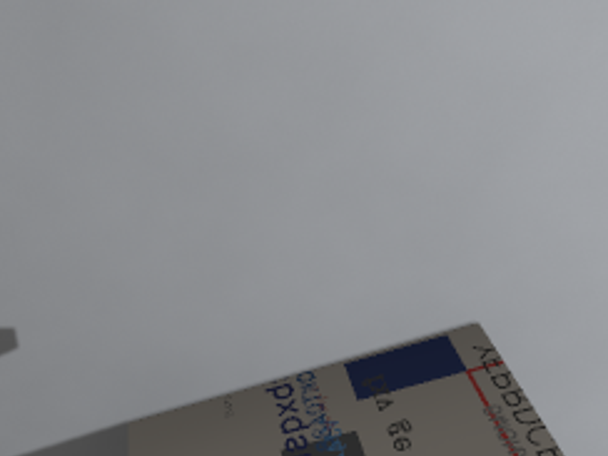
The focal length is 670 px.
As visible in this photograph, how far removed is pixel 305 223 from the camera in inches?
7.34

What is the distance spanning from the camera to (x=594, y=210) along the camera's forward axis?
20.4cm

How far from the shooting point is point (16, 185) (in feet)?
0.53

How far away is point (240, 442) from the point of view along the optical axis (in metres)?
0.20

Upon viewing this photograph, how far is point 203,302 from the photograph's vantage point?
0.19 metres

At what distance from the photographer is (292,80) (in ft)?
0.54

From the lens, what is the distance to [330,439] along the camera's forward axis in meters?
0.20
